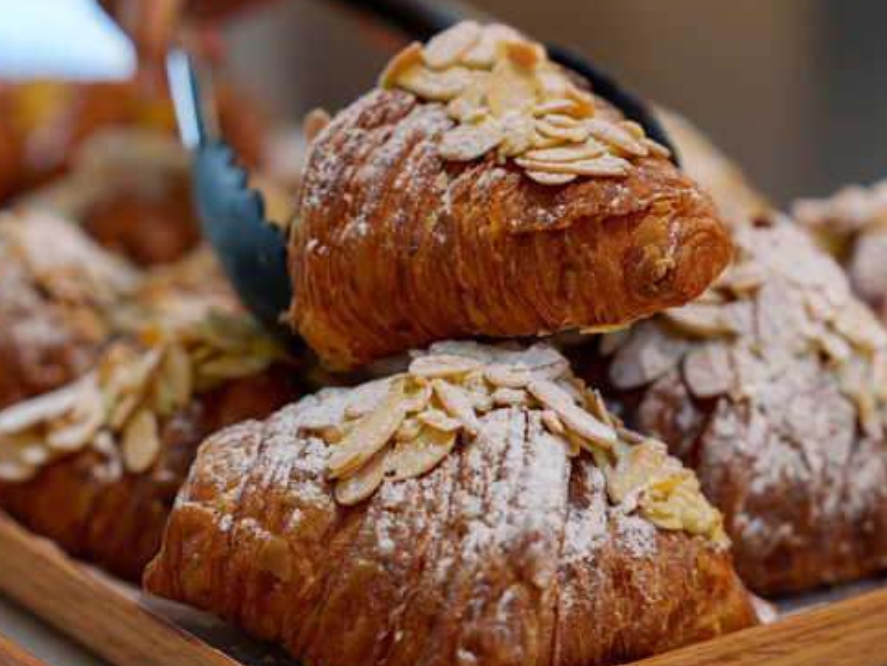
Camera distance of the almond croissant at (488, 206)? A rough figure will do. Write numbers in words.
Five hundred three millimetres.
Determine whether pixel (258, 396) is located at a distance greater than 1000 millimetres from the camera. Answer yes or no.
No.
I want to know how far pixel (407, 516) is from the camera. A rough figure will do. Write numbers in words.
Four hundred ninety-one millimetres.
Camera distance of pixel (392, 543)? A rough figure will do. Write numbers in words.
Four hundred eighty-nine millimetres.
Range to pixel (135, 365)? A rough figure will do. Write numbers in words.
Six hundred six millimetres.
